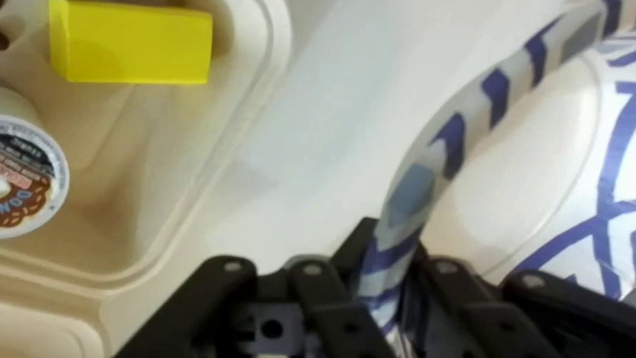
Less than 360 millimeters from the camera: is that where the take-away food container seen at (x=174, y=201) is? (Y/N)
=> Y.
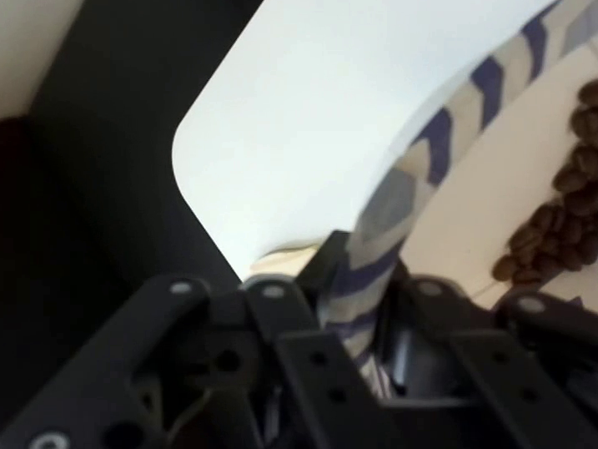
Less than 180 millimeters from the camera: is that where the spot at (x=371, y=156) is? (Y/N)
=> N.
